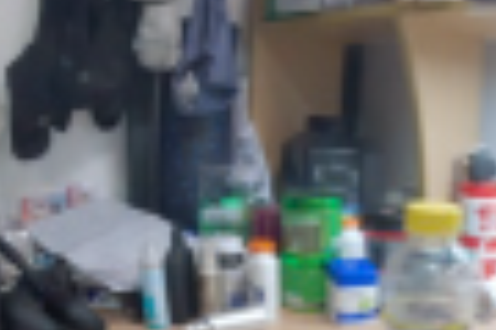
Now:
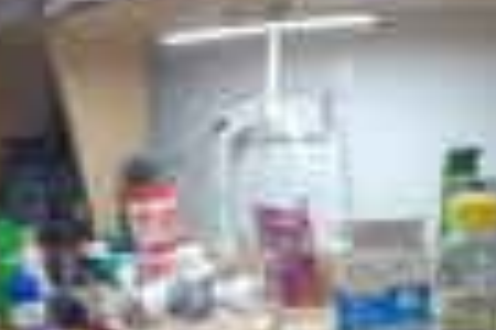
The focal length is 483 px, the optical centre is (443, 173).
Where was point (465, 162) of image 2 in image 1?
out of view
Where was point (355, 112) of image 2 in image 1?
out of view
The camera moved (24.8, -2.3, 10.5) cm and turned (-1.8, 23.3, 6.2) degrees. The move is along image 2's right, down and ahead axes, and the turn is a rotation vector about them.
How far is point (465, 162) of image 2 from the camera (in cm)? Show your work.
In image 1: out of view, so can't triangulate
Depth ~ 64.1 cm
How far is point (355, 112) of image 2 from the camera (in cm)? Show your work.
In image 1: out of view, so can't triangulate
Depth ~ 86.7 cm
